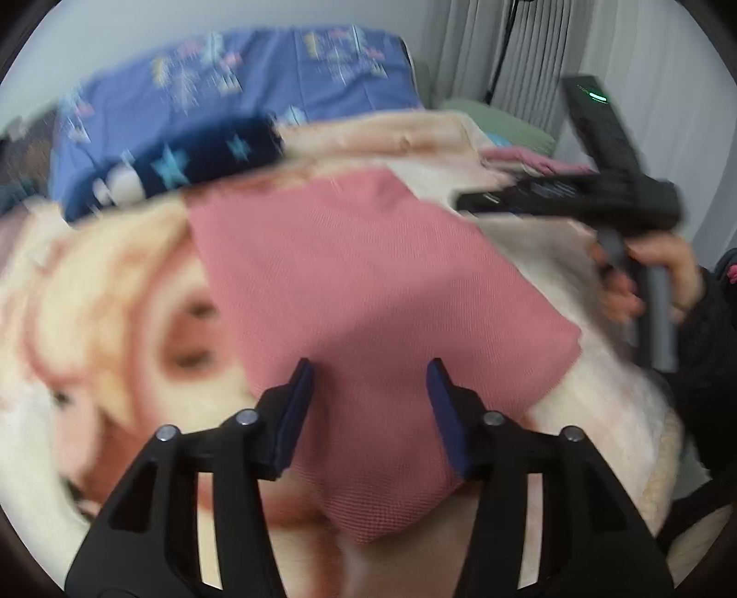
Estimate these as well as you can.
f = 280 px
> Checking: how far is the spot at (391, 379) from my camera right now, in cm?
13.1 cm
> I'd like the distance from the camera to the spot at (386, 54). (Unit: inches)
36.2 in
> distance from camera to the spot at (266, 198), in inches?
8.9 in
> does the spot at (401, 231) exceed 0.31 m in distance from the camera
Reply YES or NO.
NO
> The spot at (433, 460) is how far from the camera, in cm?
10.6 cm
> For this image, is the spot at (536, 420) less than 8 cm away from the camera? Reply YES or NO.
NO
